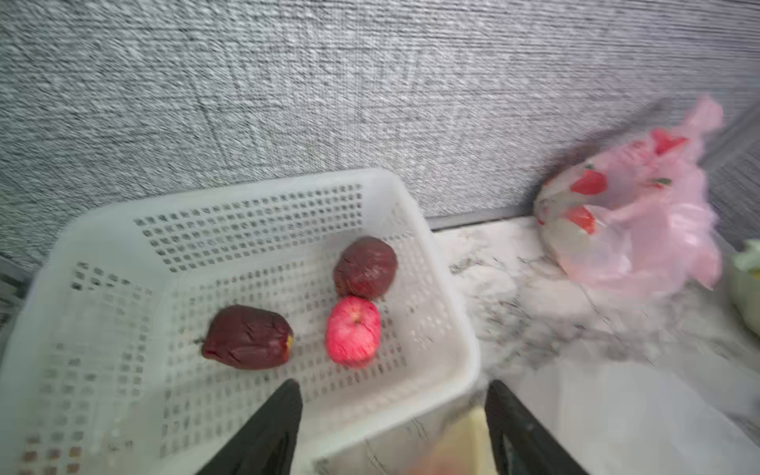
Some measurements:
Q: How far ahead of your fingertips is the pink-red apple near (x=353, y=331), counting only the way the gripper faces?
A: 13.6 cm.
Q: The pink-red apple near (x=353, y=331) - right of the hand or not? True or false?
A: False.
Q: Ignoring left-right and up-down, how far ahead of the fingers along the gripper's axis is the white basket near (x=453, y=312)?
A: 13.8 cm.
Q: What's the lateral misalignment of the white basket near (x=453, y=312) relative to the jaws?
A: Right: 6.2 cm.
